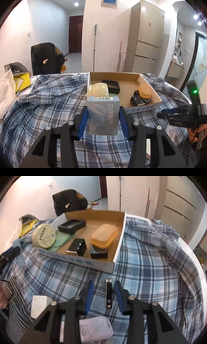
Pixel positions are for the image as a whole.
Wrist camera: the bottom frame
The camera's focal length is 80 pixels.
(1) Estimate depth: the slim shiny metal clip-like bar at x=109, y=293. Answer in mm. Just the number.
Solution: 123
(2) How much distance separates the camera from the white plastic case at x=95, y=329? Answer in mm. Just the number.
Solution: 80
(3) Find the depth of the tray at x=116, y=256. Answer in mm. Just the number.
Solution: 117
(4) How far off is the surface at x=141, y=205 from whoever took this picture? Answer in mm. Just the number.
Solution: 1025
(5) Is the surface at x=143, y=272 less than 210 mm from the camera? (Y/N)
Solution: Y
